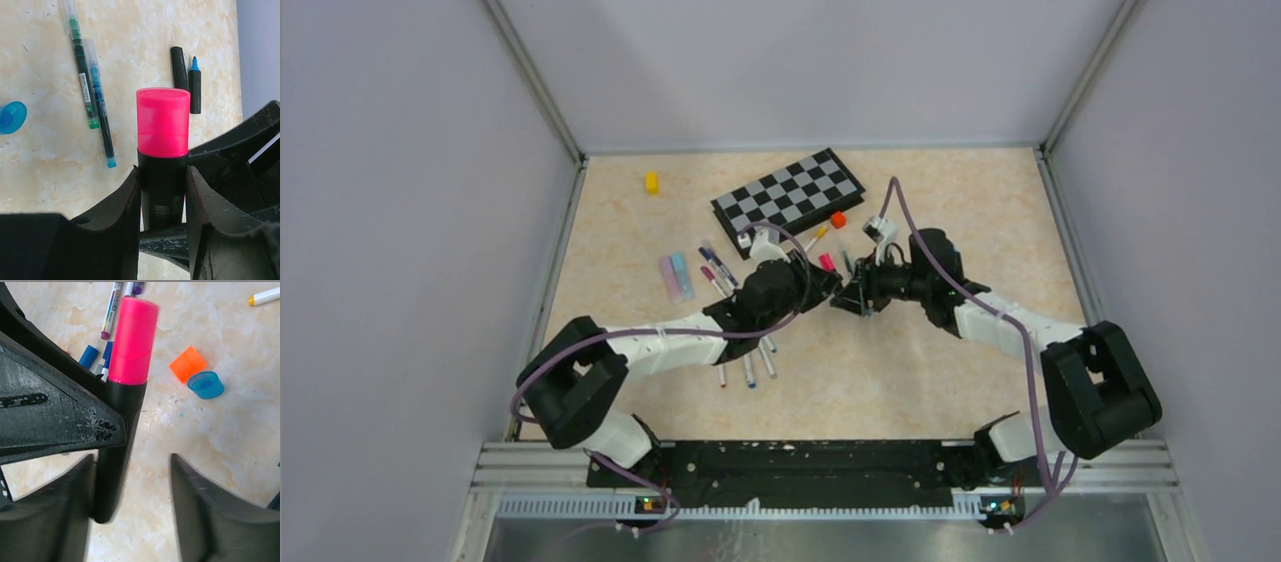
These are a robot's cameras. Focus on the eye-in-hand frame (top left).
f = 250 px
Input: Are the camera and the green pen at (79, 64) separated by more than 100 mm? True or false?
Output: True
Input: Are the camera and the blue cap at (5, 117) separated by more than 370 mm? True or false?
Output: False
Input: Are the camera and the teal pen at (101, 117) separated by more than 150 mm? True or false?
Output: True
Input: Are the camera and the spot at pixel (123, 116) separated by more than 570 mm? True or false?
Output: False
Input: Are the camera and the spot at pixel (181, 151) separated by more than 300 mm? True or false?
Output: False
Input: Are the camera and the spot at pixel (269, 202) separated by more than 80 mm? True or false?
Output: True
